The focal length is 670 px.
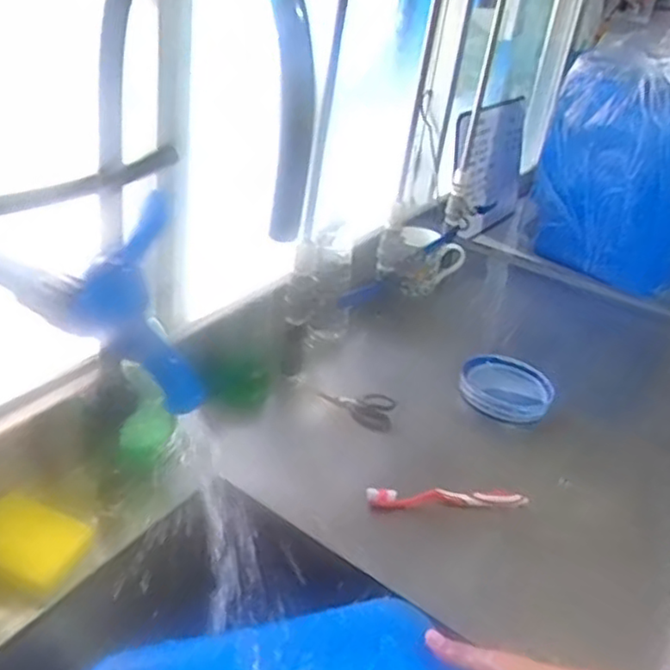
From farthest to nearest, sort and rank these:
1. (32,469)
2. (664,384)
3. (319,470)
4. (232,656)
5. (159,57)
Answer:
(664,384)
(319,470)
(159,57)
(32,469)
(232,656)

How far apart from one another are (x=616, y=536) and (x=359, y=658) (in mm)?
370

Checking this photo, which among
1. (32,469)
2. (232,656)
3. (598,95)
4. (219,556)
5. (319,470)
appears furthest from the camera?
(598,95)

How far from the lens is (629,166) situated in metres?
1.296

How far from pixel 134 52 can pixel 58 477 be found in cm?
45.4

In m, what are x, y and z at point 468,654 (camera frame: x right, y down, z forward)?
(0.100, 0.242, 0.542)

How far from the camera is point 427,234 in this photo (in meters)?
1.209

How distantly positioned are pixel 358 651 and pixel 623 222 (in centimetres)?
105.7

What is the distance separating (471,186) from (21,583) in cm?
119.9

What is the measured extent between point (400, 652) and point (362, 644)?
0.117ft

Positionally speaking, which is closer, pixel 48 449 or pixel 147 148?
pixel 48 449

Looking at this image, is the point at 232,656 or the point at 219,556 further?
the point at 232,656

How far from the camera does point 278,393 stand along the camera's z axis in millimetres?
881

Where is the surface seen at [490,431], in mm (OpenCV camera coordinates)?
(197, 122, 892)

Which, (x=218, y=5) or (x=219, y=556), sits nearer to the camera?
(x=219, y=556)

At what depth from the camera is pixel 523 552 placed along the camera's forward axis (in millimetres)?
731

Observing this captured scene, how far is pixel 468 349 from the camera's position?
1348mm

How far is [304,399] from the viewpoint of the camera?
2.909 feet

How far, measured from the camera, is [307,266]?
33.06 inches

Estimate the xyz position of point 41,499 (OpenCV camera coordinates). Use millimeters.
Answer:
(-283, 159, 641)

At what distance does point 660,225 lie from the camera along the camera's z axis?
134.8cm

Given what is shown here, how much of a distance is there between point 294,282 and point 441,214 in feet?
1.660

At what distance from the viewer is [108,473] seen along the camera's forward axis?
67.0cm
